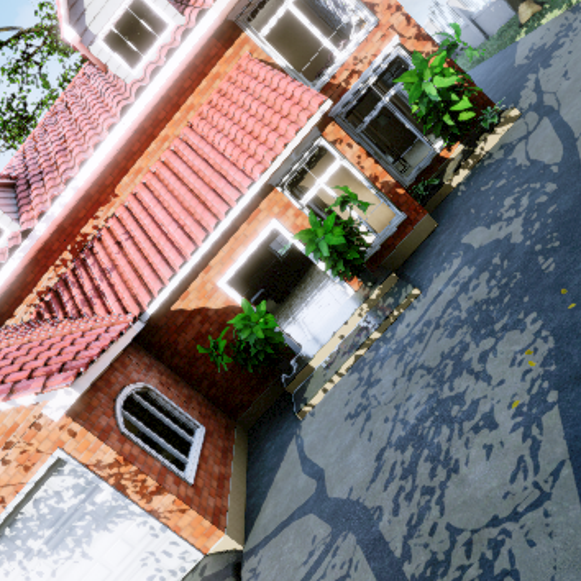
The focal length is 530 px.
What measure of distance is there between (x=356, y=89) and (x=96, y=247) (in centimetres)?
699

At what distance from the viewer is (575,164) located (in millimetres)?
7599

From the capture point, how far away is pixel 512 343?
565 centimetres

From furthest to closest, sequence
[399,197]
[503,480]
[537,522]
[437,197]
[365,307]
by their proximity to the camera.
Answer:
[437,197], [399,197], [365,307], [503,480], [537,522]

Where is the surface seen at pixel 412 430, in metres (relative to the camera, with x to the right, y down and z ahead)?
(1.40, 1.62, 6.00)

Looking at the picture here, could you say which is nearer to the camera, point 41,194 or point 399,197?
point 399,197

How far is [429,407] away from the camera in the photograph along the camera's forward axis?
607 cm

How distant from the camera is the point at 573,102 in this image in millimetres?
9485

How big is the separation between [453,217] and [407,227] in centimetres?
90

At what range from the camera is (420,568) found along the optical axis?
14.3 ft

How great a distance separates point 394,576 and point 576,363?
8.11ft

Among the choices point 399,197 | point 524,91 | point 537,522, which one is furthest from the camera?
point 524,91

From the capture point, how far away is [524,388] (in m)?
4.98

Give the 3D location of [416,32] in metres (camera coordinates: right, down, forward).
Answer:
(2.81, -5.78, 12.09)

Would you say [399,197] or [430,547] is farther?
[399,197]

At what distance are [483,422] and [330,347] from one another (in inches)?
196

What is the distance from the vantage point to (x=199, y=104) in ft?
39.5

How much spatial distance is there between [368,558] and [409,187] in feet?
30.8

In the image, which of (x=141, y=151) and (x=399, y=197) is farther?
(x=141, y=151)

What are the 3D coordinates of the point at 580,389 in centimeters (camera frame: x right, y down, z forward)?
(242, 84, 439)

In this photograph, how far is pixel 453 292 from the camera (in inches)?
307

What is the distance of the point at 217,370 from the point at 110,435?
3.83 m

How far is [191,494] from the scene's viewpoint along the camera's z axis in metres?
7.47
